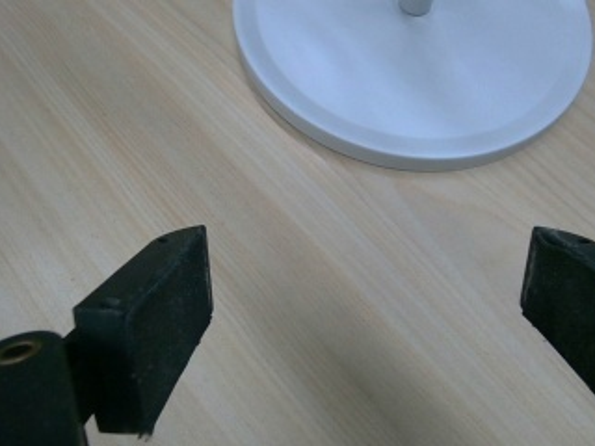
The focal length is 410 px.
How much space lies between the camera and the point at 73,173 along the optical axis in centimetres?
20.6

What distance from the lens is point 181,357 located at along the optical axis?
8.7cm

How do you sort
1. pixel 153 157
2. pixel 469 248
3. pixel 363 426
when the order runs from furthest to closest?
pixel 153 157 → pixel 469 248 → pixel 363 426

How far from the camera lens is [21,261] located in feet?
0.625

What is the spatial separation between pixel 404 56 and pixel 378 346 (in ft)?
0.502

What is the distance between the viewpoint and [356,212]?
0.641 ft

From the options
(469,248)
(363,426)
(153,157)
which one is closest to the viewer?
(363,426)

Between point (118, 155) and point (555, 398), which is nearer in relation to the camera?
point (555, 398)

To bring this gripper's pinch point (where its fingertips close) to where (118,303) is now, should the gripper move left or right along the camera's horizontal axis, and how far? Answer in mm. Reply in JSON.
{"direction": "left", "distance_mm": 48}

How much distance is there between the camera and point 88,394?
0.070 m

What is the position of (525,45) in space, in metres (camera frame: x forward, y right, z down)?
(0.218, 0.129, -0.101)

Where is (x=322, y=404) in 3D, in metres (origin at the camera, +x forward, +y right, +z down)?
(0.167, 0.011, 0.075)

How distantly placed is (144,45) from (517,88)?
0.681 feet

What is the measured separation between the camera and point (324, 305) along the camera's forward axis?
0.592 ft

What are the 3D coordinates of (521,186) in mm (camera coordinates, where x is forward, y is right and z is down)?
(199, 116, -19)

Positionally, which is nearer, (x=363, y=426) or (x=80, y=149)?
(x=363, y=426)

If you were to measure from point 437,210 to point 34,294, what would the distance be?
0.187 meters

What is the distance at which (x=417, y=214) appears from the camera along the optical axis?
0.194 metres

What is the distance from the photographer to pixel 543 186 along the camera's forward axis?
0.198m

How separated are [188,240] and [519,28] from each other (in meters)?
0.232

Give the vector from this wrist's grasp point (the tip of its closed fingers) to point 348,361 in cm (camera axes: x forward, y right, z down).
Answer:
(6.1, 0.4, 5.3)

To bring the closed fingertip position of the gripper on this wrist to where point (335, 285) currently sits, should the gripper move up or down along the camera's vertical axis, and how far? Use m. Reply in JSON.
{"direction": "down", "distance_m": 0.022}

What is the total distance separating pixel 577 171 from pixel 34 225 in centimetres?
27.0

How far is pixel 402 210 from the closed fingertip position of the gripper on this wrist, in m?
0.091

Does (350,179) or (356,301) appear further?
(350,179)

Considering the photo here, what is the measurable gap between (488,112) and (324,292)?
12.6 centimetres

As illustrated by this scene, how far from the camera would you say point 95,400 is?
7.1 centimetres
